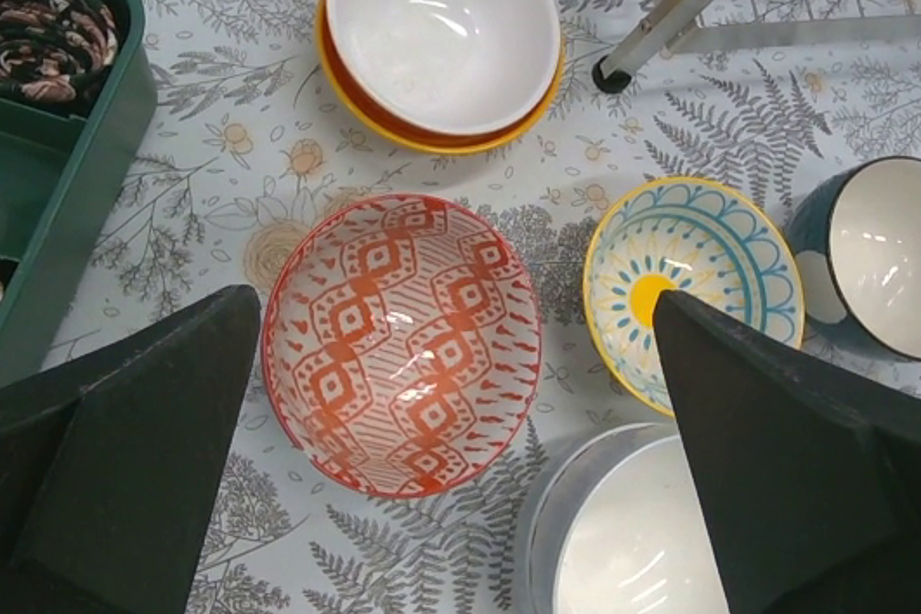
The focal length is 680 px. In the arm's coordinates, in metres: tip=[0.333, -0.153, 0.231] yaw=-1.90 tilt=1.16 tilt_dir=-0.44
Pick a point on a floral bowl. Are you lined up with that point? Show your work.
Floral bowl: at (680, 233)
Spot straight below the gripper: (368, 358)
Error right in the image ≈ 0.171 m
Error up in the image ≈ 0.073 m
Image right, in the arm's axes = (cos(yaw), sin(yaw)) = (cos(-1.90), sin(-1.90)) = (-0.323, -0.946)
Image up, in the arm's axes = (-sin(yaw), cos(yaw)) = (0.946, -0.323)
Move = error right × image right + error up × image up = 0.171 × (-0.323, -0.946) + 0.073 × (0.946, -0.323) = (0.014, -0.185) m
New position = tip + move = (0.333, -0.153) + (0.014, -0.185) = (0.347, -0.338) m
Length of the move = √(0.014² + (-0.185)²) = 0.186 m
Lined up (within 0.02 m)? 0.186 ≥ 0.02, so no
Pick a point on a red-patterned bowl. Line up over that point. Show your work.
Red-patterned bowl: at (403, 326)
Spot straight below the gripper: (368, 358)
Error right in the image ≈ 0.015 m
Error up in the image ≈ 0.015 m
Image right, in the arm's axes = (cos(yaw), sin(yaw)) = (cos(-1.90), sin(-1.90)) = (-0.323, -0.946)
Image up, in the arm's axes = (-sin(yaw), cos(yaw)) = (0.946, -0.323)
Move = error right × image right + error up × image up = 0.015 × (-0.323, -0.946) + 0.015 × (0.946, -0.323) = (0.009, -0.019) m
New position = tip + move = (0.333, -0.153) + (0.009, -0.019) = (0.342, -0.172) m
Length of the move = √(0.009² + (-0.019)²) = 0.021 m
Lined up before moving (within 0.02 m)? 0.021 ≥ 0.02, so no
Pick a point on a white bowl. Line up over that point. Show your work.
White bowl: at (443, 16)
Spot straight below the gripper: (368, 358)
Error right in the image ≈ 0.033 m
Error up in the image ≈ 0.182 m
Image right, in the arm's axes = (cos(yaw), sin(yaw)) = (cos(-1.90), sin(-1.90)) = (-0.323, -0.946)
Image up, in the arm's axes = (-sin(yaw), cos(yaw)) = (0.946, -0.323)
Move = error right × image right + error up × image up = 0.033 × (-0.323, -0.946) + 0.182 × (0.946, -0.323) = (0.162, -0.090) m
New position = tip + move = (0.333, -0.153) + (0.162, -0.090) = (0.495, -0.243) m
Length of the move = √(0.162² + (-0.090)²) = 0.185 m
Lined up before moving (within 0.02 m)? 0.185 ≥ 0.02, so no
